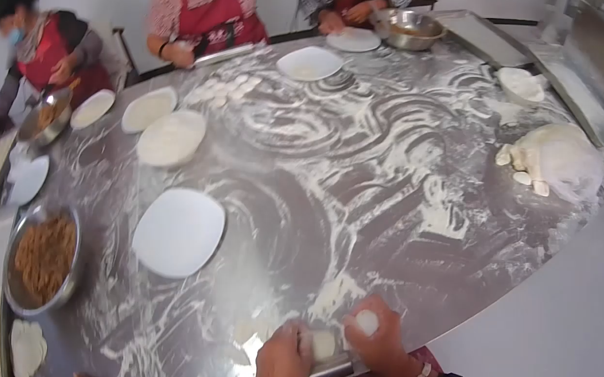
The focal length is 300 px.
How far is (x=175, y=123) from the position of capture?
2.052 feet

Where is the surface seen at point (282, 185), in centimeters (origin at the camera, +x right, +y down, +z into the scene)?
(-3.7, -0.7, 58.9)

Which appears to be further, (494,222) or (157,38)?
(157,38)

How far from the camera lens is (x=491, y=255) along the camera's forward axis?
18.13 inches

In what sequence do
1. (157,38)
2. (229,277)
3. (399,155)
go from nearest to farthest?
1. (229,277)
2. (399,155)
3. (157,38)

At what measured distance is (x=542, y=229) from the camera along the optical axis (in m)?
0.465

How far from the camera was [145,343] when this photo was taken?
1.368 ft

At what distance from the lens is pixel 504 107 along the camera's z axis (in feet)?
2.260

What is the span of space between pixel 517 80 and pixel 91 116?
1342mm

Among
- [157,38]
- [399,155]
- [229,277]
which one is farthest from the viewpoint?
[157,38]

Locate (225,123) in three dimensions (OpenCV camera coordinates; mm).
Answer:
(-189, -158, 706)

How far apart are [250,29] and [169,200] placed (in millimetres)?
825

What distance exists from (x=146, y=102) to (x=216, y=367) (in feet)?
2.334

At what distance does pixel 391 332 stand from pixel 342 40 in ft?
2.887

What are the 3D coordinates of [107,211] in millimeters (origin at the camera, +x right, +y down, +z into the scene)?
(-449, 59, 582)

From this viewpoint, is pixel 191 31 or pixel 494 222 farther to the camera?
pixel 191 31

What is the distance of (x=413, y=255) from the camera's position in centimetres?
48.3

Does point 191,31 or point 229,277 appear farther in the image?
point 191,31

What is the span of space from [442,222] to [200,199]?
47.0 centimetres

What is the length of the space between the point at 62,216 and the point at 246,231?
18.50 inches

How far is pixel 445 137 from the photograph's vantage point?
634mm

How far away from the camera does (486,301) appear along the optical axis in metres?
0.414

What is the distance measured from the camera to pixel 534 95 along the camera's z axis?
0.642 metres
